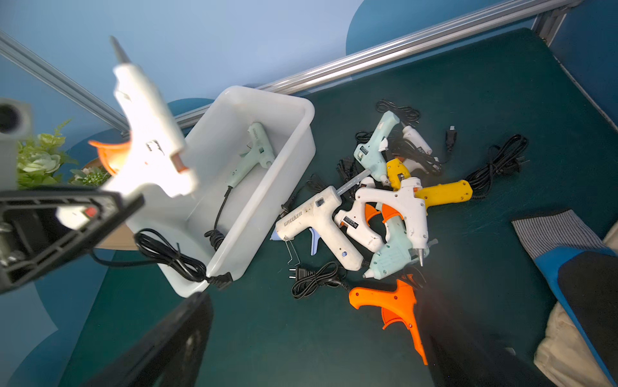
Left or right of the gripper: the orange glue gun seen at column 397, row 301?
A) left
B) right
B
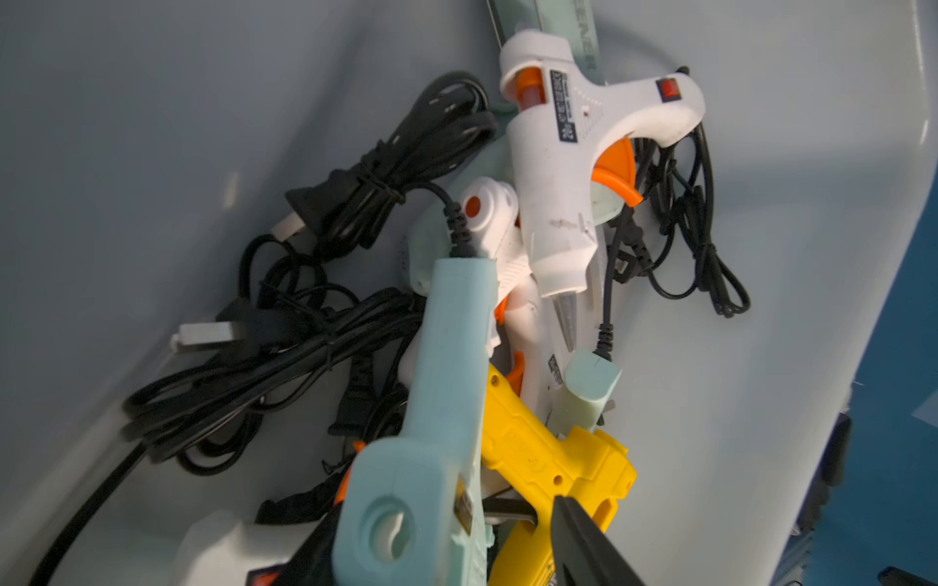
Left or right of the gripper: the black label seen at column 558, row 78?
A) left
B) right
B
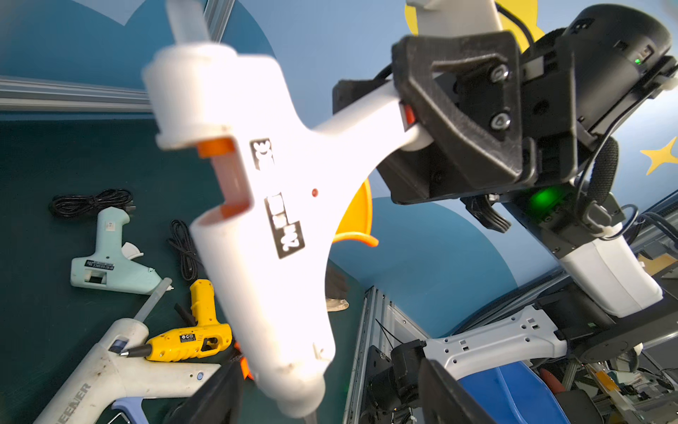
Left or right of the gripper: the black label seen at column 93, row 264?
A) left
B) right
A
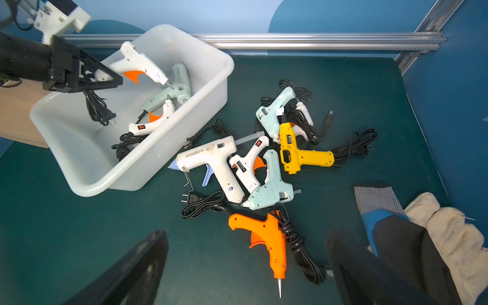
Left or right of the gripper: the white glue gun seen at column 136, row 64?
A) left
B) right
A
